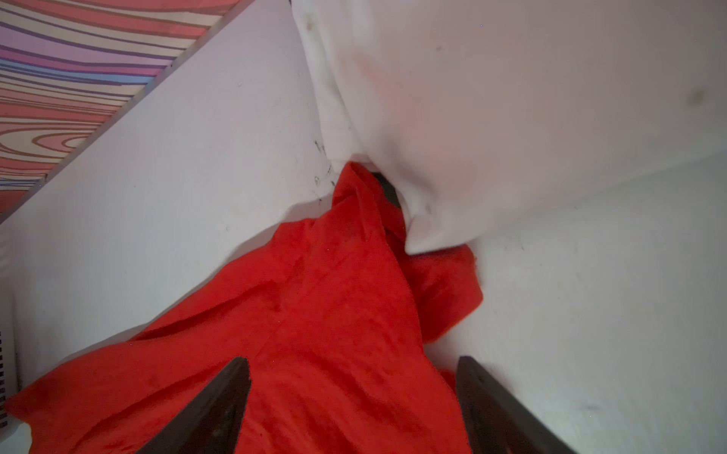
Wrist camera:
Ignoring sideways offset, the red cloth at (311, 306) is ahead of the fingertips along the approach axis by 8.7 centimeters.
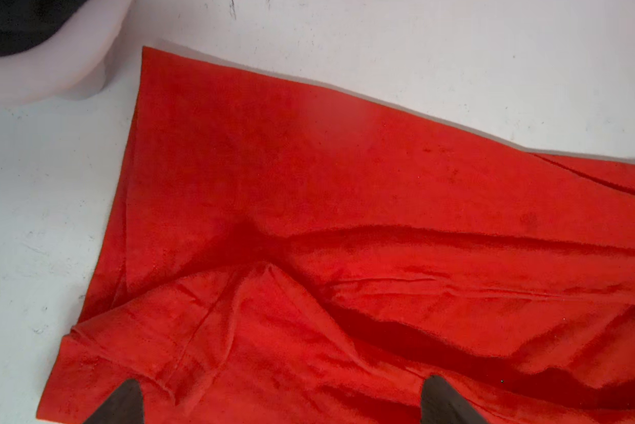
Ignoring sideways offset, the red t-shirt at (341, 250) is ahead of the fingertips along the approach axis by 12.5 centimeters.
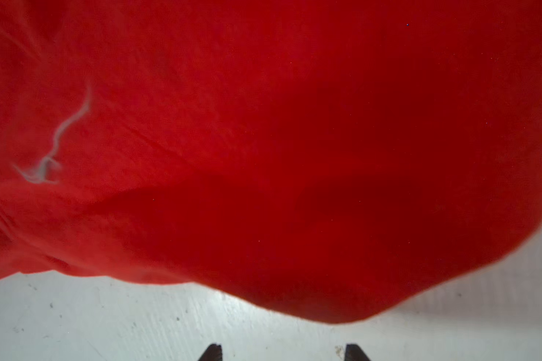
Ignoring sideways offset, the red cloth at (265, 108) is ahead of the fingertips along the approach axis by 4.1 centimeters.
